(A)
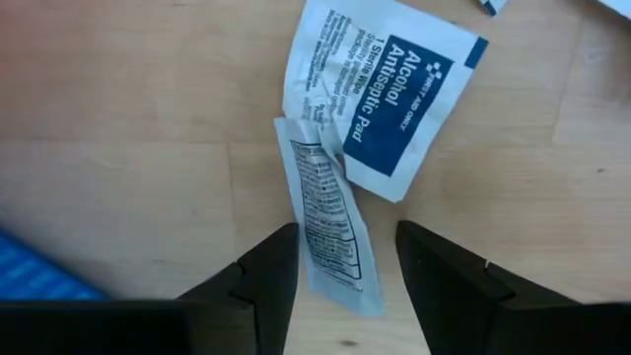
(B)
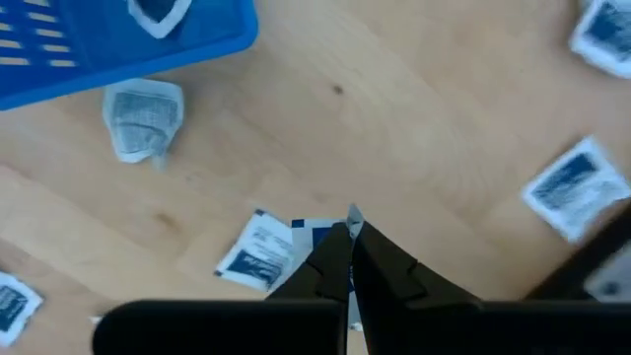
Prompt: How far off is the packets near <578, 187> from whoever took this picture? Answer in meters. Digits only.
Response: 0.20

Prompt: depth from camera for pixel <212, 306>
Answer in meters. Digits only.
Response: 0.03

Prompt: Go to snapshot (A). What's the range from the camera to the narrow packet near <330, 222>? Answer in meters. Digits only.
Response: 0.10

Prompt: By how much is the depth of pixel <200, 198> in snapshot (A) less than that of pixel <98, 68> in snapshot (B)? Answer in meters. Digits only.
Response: 0.06

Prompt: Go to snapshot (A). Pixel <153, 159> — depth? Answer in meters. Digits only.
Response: 0.10

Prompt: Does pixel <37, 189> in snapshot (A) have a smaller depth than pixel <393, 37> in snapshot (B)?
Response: yes

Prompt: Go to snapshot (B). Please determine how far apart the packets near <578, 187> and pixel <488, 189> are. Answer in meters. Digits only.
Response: 0.06

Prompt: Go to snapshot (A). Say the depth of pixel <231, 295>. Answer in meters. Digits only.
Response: 0.06

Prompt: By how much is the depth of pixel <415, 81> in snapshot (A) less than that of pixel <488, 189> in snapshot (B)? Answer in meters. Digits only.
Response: 0.11

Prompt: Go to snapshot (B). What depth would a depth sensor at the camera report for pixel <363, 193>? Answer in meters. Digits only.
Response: 0.19

